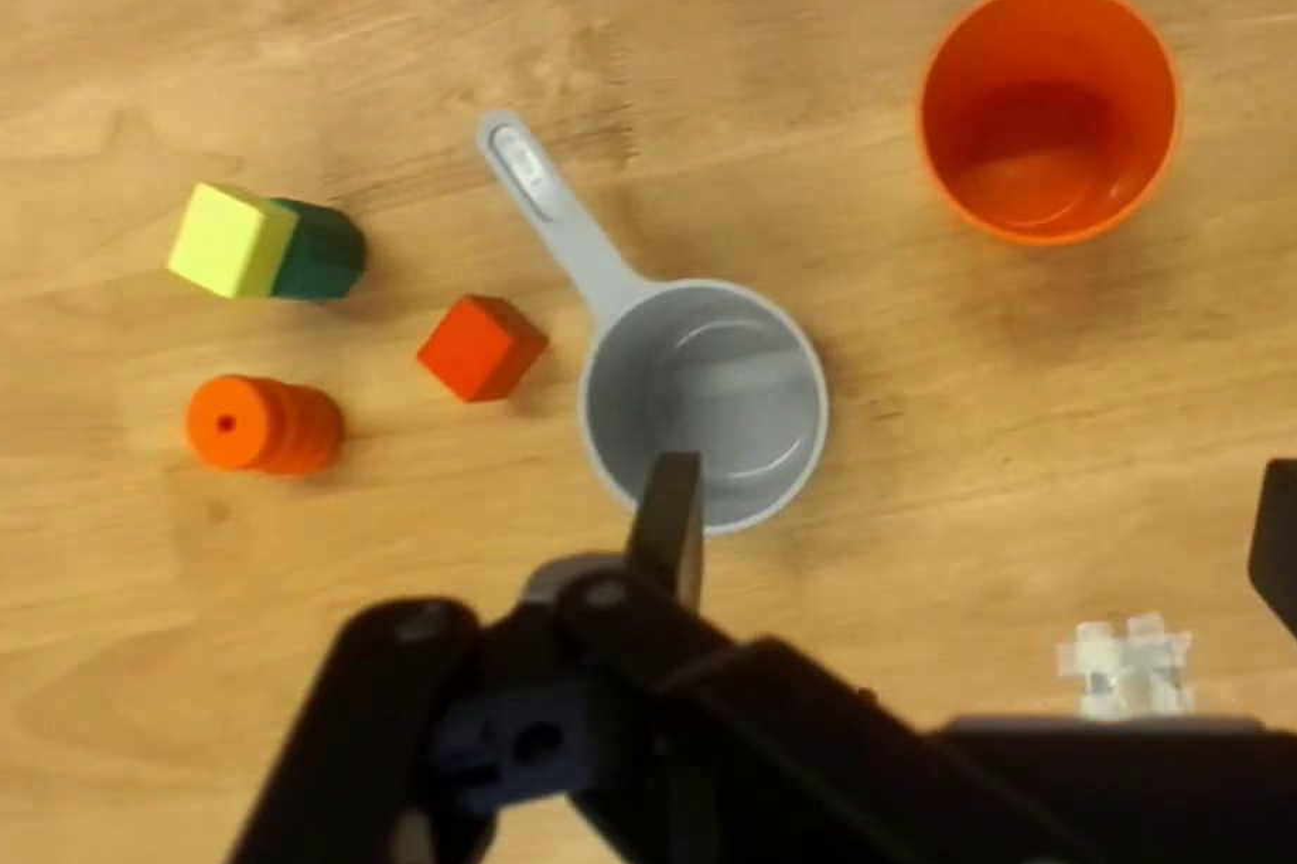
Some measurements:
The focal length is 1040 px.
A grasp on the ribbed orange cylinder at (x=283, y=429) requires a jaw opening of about 3.7 centimetres.
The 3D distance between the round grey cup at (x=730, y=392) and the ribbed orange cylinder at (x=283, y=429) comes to 17.3 centimetres.
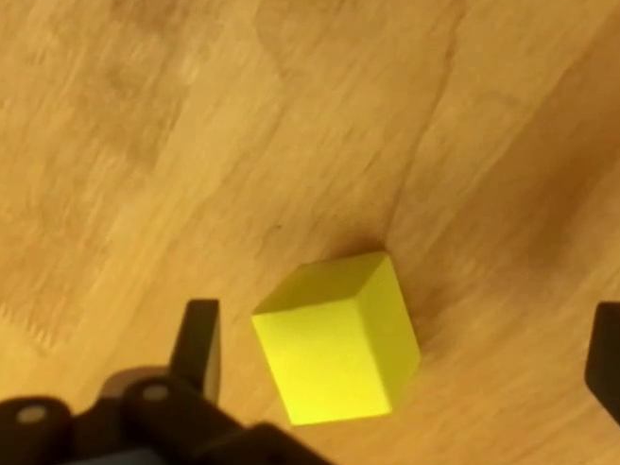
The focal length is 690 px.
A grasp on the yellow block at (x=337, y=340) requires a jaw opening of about 4.1 centimetres.
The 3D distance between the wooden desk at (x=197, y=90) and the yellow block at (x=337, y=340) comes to 7.7 centimetres.
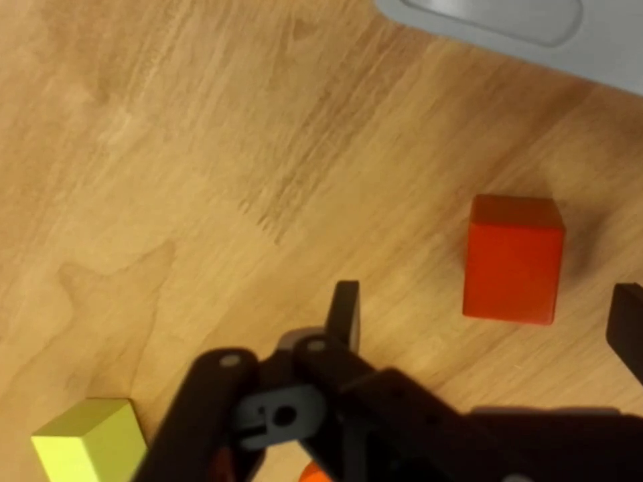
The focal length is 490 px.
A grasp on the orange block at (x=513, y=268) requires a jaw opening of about 2.7 centimetres.
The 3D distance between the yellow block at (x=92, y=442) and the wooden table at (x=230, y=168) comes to 14.3 centimetres.
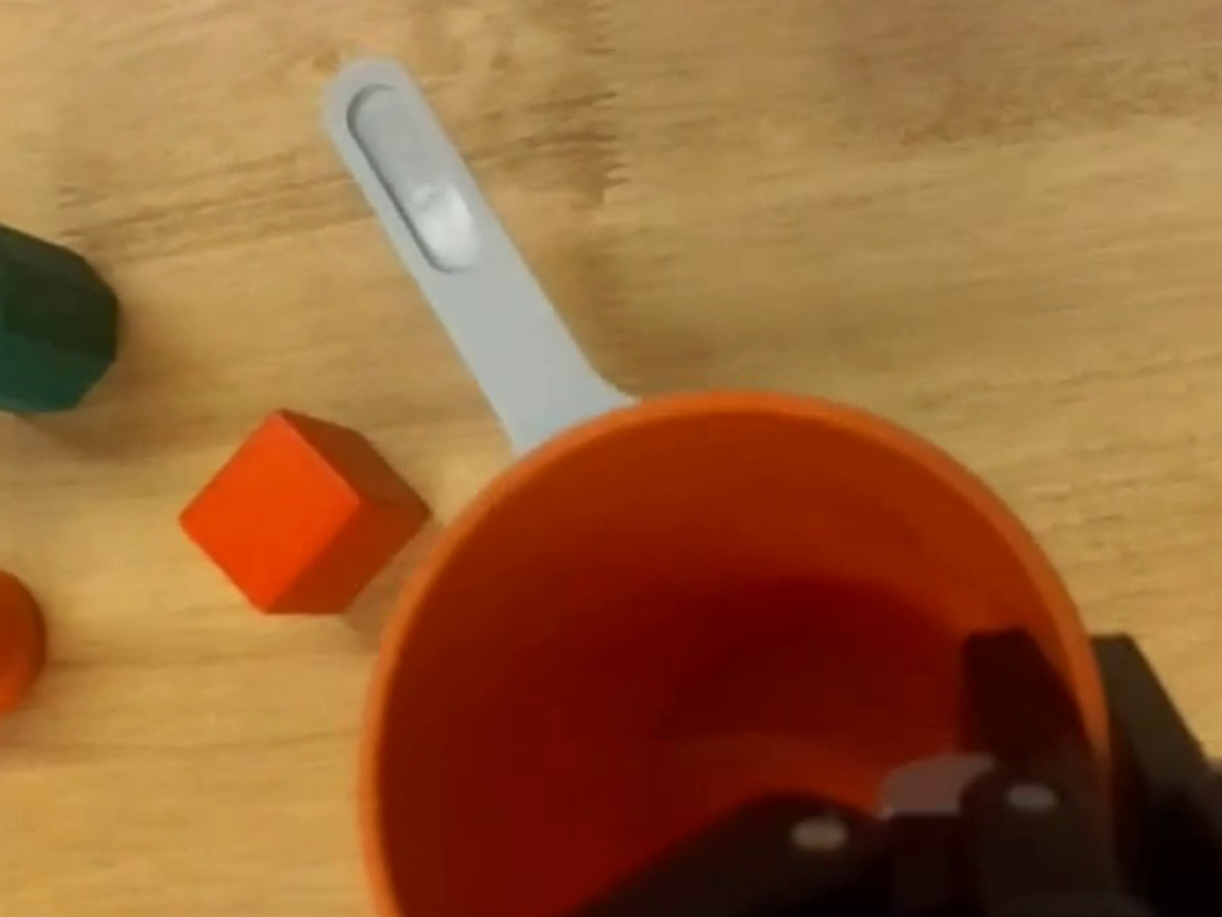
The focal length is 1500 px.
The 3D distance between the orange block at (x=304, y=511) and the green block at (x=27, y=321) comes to 7.8 centimetres.
